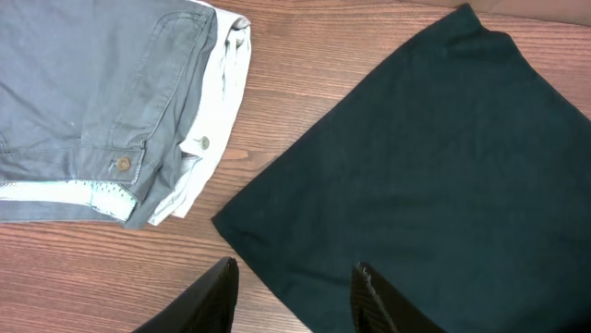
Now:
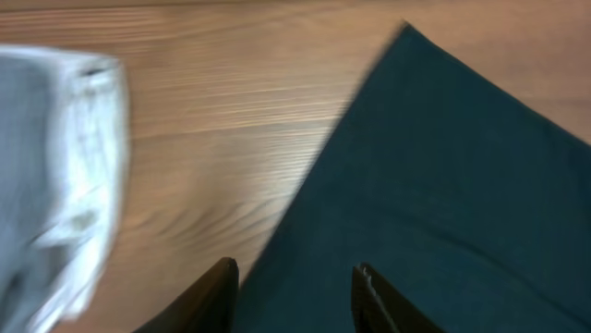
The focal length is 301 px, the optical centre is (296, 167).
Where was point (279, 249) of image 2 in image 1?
[348, 208]
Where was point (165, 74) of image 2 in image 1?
[284, 42]
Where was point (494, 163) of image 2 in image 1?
[561, 182]
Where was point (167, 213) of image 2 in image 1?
[263, 155]
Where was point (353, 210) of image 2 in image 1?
[419, 191]
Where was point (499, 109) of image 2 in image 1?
[577, 134]
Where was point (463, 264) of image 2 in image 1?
[510, 264]
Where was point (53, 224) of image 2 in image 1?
[188, 136]
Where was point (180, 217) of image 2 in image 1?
[272, 161]
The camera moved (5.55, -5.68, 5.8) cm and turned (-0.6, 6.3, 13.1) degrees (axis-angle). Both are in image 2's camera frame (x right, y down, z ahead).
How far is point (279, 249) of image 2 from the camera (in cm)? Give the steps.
Match in image 1: (348, 208)
Lens distortion: small
With the camera's turn undone = (348, 208) rotated by (0.6, -6.3, -13.1) degrees = (322, 195)
Parallax in y = 195 − 249 = -54 px
Pixels from centre = 195 − 167 = 28 px
Depth = (focal length × move down − pixels from centre × move ahead) / parallax = (301 × (-5.68) − 28 × 5.8) / (-54) = (-1709.68 − 162.4) / (-54) = -1872.08 / (-54) = 34.7 cm
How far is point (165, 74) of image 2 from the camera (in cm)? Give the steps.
Match in image 1: (284, 42)
Lens distortion: small
With the camera's turn undone = (284, 42) rotated by (0.6, -6.3, -13.1) degrees = (222, 46)
Parallax in x = 222 − 165 = 57 px
Pixels from centre = 222 − 296 = -74 px
Depth = (focal length × move right − pixels from centre × move ahead) / parallax = (301 × 5.55 − (-74) × 5.8) / 57 = (1670.55 − (-429.2)) / 57 = 2099.75 / 57 = 36.8 cm
